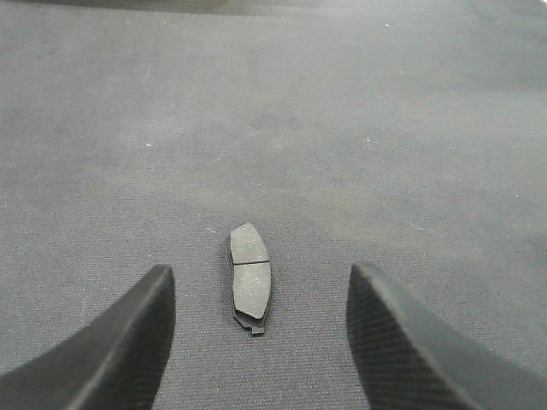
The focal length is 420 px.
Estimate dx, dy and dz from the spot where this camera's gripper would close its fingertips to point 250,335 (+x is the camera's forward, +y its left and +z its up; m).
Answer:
(0.221, 0.010, -0.090)

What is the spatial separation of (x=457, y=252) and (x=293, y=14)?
0.624 metres

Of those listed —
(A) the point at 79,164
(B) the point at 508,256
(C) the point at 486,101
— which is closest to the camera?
(B) the point at 508,256

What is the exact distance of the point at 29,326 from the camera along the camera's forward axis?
335 millimetres

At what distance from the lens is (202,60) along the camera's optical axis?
690mm

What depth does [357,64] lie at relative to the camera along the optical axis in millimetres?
718

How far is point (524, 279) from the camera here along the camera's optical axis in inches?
15.79

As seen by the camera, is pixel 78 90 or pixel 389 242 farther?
pixel 78 90

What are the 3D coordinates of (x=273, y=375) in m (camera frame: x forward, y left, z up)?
(0.320, -0.007, -0.143)

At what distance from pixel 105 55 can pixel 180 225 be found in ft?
1.293

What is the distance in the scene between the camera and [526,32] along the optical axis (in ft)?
2.899

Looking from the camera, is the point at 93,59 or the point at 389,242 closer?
the point at 389,242

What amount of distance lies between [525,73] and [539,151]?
0.246m

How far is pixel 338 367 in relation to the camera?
0.327 metres

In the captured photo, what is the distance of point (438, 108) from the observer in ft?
2.054

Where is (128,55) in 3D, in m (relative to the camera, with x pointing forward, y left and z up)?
(0.686, 0.218, 0.213)

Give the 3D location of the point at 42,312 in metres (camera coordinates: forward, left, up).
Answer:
(0.345, 0.179, -0.102)

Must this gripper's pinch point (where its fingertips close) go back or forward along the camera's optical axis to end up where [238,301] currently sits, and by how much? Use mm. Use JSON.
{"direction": "forward", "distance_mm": 229}

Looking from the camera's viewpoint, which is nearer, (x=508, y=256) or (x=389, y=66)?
(x=508, y=256)

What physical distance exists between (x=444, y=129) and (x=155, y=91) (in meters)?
0.409

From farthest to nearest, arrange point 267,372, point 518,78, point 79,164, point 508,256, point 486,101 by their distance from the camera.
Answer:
point 518,78 > point 486,101 > point 79,164 > point 508,256 > point 267,372

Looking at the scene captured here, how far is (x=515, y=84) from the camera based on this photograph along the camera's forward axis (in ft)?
2.306

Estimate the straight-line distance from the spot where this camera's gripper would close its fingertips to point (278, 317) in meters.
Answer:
0.248

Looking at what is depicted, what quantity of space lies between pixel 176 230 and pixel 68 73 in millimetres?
359

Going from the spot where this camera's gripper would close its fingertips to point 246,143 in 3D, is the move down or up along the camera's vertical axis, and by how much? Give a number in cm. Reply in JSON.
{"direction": "up", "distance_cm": 8.3}

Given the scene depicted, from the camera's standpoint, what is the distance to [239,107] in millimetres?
593

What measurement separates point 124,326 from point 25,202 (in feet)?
1.344
